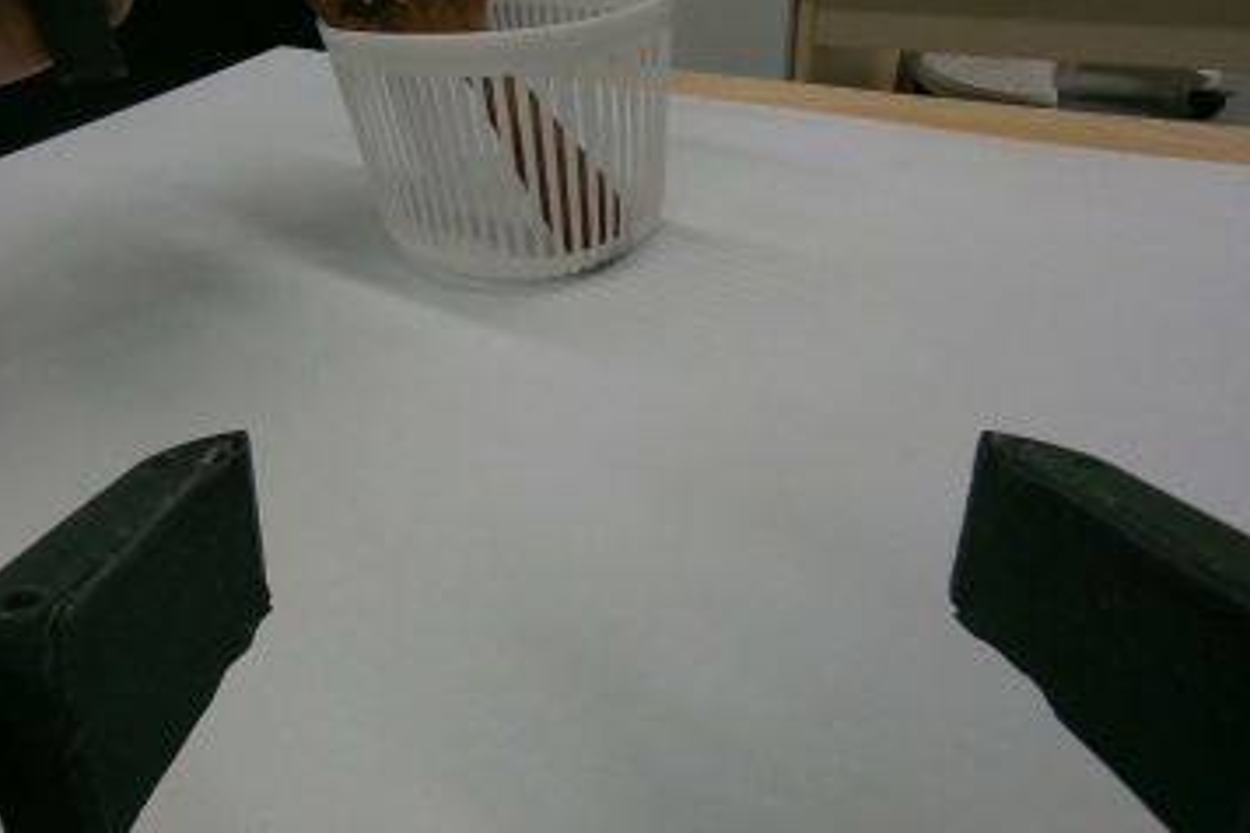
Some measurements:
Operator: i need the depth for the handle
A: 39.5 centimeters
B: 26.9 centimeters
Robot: B
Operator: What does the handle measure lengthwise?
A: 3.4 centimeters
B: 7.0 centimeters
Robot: B
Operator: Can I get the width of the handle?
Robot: 2.2 centimeters
